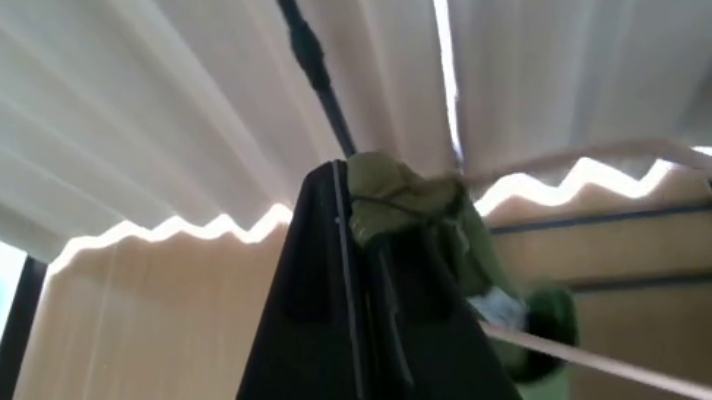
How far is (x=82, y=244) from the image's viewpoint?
1514 mm

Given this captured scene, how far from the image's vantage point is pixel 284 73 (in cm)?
86.4

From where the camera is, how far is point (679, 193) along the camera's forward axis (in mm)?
1175

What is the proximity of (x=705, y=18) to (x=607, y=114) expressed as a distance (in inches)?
10.92

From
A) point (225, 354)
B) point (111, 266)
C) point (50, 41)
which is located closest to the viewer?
point (50, 41)

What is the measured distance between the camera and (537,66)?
86.9 centimetres

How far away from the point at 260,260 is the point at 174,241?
30.7 centimetres

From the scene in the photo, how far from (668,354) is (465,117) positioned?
642 millimetres

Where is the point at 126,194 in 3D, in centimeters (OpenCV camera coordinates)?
(-62.7, -1.5, 126.6)

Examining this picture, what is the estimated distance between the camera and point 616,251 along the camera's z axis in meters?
1.16

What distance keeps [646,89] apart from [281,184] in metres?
0.78

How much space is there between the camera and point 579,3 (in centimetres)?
71.8

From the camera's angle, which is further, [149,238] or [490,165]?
[149,238]

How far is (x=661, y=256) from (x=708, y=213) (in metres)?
0.14

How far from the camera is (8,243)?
1.31m

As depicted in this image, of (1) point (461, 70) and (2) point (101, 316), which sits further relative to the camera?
(2) point (101, 316)

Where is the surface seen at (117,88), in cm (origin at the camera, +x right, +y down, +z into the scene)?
(-45.1, -21.2, 87.3)

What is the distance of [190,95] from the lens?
0.94 meters

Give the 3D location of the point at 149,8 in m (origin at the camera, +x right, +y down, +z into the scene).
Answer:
(-0.305, -0.284, 0.684)

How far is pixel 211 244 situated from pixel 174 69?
2.255 ft

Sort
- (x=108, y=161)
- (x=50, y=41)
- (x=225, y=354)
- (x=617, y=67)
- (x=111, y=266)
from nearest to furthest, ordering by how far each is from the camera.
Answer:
1. (x=50, y=41)
2. (x=617, y=67)
3. (x=108, y=161)
4. (x=225, y=354)
5. (x=111, y=266)

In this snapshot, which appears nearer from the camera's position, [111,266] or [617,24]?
[617,24]

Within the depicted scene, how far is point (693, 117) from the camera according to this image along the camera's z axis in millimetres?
1045
